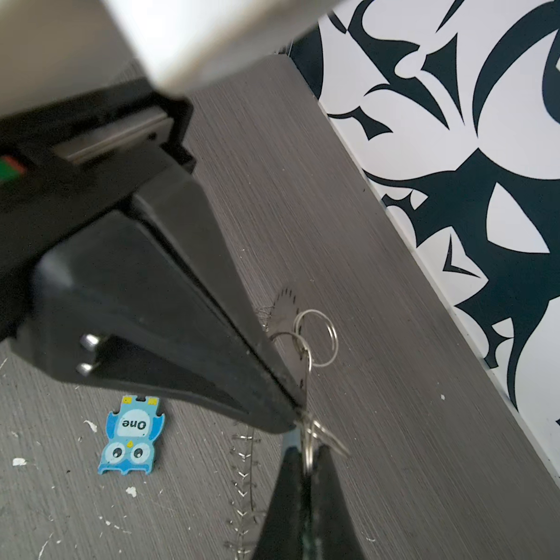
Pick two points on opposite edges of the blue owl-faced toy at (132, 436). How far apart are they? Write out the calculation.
Actual size ≈ 4.8 cm
Opposite edges: (106, 431), (154, 440)
Size in pixels = sqrt((154 - 106)^2 + (440 - 431)^2) = 49 px
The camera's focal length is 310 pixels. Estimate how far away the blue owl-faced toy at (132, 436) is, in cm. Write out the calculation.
Depth = focal length * actual size / size in pixels = 310 * 4.8 / 49 = 30.4 cm
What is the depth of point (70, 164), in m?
0.07
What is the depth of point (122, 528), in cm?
30.2
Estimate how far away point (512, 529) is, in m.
0.43
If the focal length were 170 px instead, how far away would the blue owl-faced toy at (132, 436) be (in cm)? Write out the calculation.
Depth = focal length * actual size / size in pixels = 170 * 4.8 / 49 = 16.7 cm
